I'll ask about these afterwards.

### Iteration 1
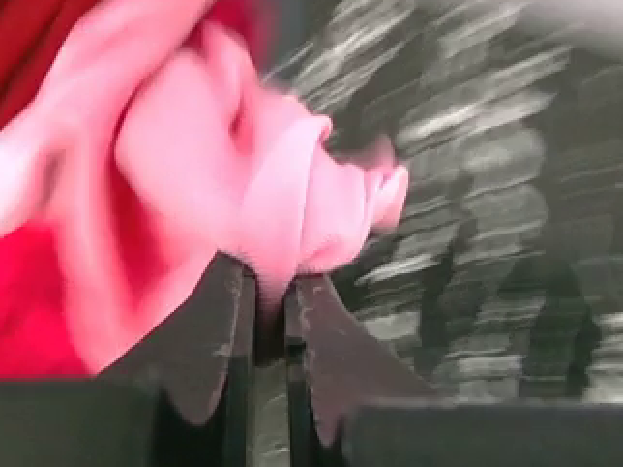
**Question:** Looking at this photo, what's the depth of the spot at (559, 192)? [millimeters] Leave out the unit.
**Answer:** 510

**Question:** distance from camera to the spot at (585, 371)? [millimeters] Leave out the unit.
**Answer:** 494

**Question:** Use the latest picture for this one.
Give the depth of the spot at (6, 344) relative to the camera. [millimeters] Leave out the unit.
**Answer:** 450

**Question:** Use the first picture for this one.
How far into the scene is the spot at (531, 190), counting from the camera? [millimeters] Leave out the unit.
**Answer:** 510


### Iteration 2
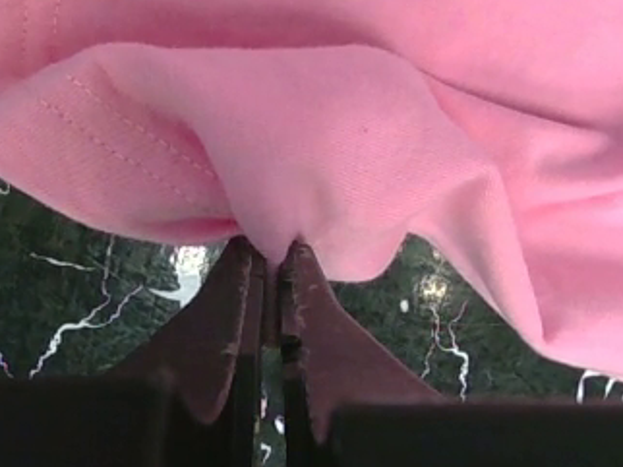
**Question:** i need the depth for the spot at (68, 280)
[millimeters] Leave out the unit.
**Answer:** 191


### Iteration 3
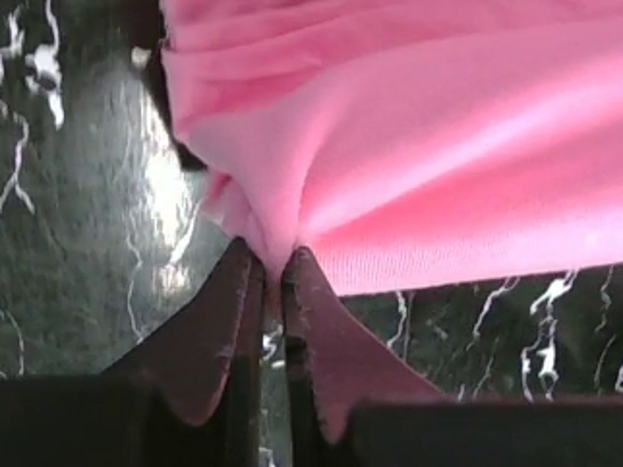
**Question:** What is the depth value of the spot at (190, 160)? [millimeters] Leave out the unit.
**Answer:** 271

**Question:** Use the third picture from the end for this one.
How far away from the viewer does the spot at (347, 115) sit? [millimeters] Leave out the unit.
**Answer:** 510

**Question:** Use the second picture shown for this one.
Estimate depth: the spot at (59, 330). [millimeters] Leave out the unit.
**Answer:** 197

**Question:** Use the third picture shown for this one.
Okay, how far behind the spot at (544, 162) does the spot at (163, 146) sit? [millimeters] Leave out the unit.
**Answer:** 71

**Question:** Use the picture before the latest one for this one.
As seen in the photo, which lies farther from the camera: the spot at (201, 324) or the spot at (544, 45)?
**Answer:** spot at (544, 45)

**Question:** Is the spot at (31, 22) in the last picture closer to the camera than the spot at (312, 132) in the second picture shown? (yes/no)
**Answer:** No.

